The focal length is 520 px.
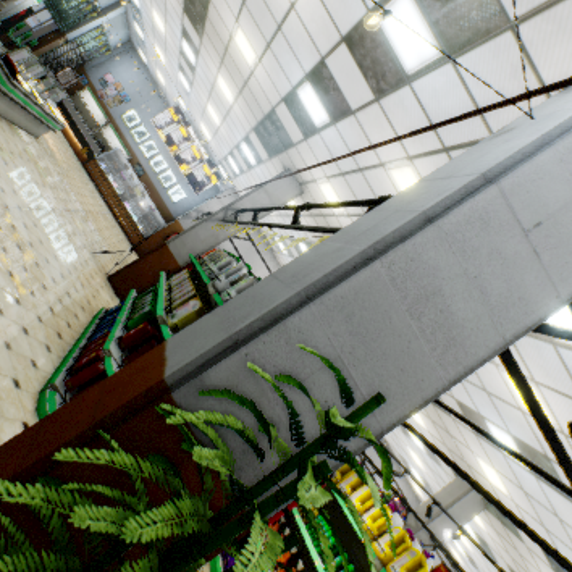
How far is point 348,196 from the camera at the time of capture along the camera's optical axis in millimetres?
9778

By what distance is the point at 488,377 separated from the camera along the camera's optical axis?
9.04 meters

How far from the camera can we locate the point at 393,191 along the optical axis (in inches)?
310

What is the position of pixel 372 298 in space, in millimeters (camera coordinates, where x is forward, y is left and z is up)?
(2124, -341, -33)

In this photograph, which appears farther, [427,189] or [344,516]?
[344,516]

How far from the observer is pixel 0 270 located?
566 centimetres

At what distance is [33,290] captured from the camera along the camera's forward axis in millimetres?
6372

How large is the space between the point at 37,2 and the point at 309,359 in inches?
684

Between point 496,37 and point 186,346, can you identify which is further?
point 496,37

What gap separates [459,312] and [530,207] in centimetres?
54

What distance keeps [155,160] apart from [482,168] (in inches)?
1016

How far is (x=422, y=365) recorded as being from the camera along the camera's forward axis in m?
2.21

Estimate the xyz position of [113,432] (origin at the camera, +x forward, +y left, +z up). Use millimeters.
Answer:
(1961, 636, -521)

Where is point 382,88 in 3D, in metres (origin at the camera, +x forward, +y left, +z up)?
(6.28, -1.21, 2.51)

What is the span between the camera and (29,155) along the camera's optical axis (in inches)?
429

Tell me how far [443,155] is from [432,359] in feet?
14.5

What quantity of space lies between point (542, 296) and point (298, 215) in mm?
3933

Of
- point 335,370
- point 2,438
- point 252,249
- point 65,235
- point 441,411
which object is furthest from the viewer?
point 252,249

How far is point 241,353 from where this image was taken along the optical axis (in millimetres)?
2032

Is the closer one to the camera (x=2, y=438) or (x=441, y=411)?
(x=2, y=438)

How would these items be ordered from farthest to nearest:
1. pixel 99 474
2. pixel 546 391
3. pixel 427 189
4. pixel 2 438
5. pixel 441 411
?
pixel 441 411 → pixel 546 391 → pixel 2 438 → pixel 427 189 → pixel 99 474

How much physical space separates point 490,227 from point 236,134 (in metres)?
14.1

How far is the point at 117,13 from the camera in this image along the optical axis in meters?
20.3
